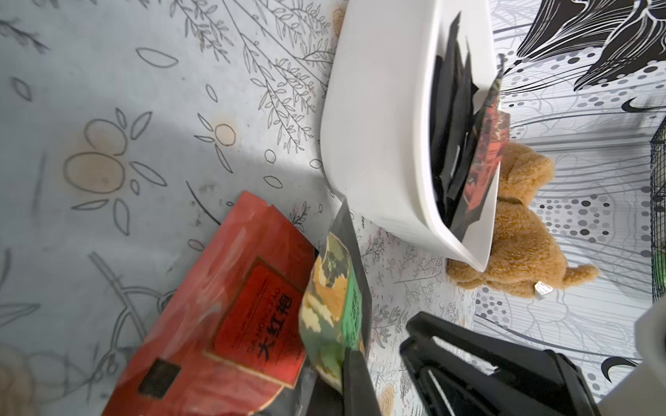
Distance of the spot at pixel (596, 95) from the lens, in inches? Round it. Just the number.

21

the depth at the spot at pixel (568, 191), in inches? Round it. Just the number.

26

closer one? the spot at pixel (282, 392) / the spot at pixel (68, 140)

spot at pixel (68, 140)

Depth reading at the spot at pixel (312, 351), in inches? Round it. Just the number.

3

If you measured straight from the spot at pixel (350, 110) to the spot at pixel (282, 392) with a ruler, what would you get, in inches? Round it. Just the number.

5

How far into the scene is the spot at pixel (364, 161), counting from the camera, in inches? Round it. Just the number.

5

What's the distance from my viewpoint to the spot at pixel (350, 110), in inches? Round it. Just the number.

5

